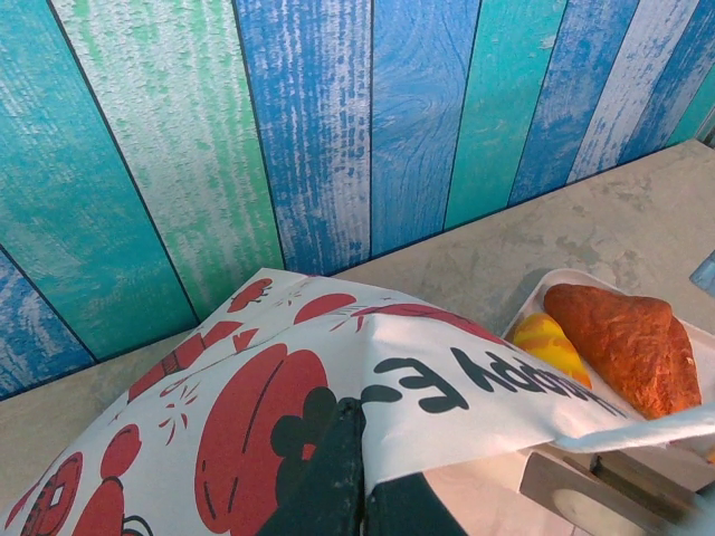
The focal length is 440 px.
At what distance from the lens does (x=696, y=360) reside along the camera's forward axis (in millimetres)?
379

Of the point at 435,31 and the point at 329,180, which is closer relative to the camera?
the point at 435,31

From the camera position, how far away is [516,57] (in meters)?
0.390

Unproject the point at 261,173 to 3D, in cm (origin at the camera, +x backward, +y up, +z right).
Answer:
(-35.0, 7.6, -7.8)

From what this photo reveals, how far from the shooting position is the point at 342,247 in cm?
45.1

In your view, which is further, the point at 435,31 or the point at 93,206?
the point at 435,31

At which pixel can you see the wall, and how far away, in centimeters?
(279, 145), 34.2 centimeters

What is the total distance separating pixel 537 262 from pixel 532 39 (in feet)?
0.698

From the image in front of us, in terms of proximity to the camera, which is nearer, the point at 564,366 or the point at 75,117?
the point at 75,117

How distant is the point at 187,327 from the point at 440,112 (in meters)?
0.314

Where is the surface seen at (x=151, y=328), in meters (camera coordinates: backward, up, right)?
(-0.403, -0.056, -0.193)

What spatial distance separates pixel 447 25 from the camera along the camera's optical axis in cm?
33.6

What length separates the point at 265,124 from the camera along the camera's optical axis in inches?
12.75

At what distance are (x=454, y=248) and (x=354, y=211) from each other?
4.69 inches

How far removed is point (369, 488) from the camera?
6.3 cm

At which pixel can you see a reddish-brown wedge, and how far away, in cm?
[626,346], 34.0 cm

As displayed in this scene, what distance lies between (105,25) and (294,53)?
0.372 ft

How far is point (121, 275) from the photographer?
353mm

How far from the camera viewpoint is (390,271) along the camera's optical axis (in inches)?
17.61
